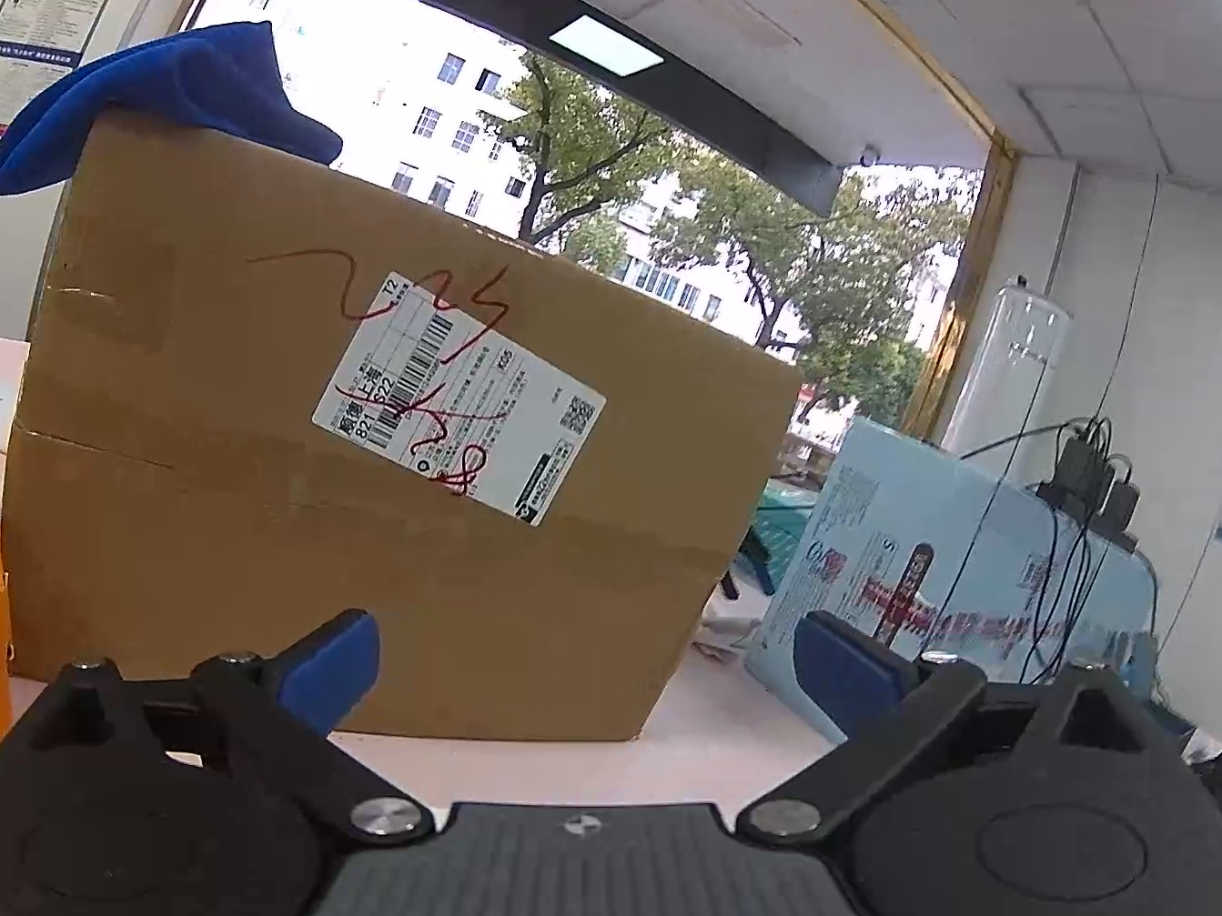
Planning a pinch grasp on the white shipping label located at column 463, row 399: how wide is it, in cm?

Somewhere near 7.7 centimeters.

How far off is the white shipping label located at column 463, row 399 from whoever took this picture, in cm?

About 32.0 centimeters.

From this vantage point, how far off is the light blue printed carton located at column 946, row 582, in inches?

Looks like 20.3 inches.

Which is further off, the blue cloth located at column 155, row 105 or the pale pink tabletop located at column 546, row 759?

The more distant is the pale pink tabletop.

